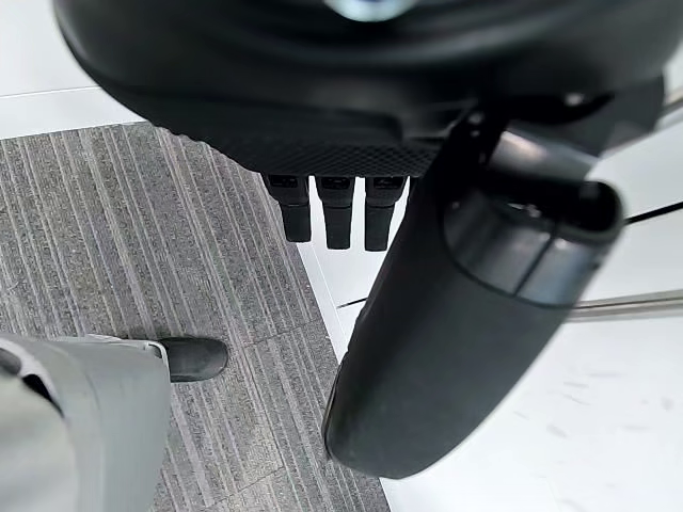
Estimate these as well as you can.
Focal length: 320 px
Estimate the camera's range to the spot at pixel [227, 192]. 58.6 centimeters
Compared with the spot at pixel [646, 306], is the spot at pixel [275, 169] closer to the camera? (yes/no) yes
Depth of the spot at pixel [177, 415] from the viewer? 50.4 centimeters
What is the depth value of the spot at pixel [372, 58]? 4.2 centimeters
How much distance separates the camera from the spot at pixel [631, 177]? 12.5 centimeters
Tell me how far into the scene the spot at pixel [115, 274] sits, measured from the camera. 50.4 centimeters
what is distance between the spot at pixel [177, 415] and the spot at pixel [631, 177] 61.0 centimeters
